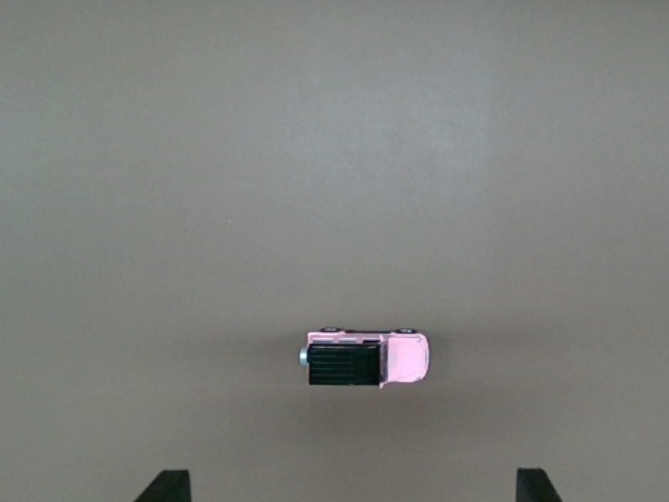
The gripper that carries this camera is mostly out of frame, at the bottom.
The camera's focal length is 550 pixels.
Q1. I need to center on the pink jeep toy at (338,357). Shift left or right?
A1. left

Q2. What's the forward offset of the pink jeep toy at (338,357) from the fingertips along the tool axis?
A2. approx. 15.0 inches

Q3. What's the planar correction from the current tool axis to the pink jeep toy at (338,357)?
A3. left by 1.6 inches and down by 2.2 inches

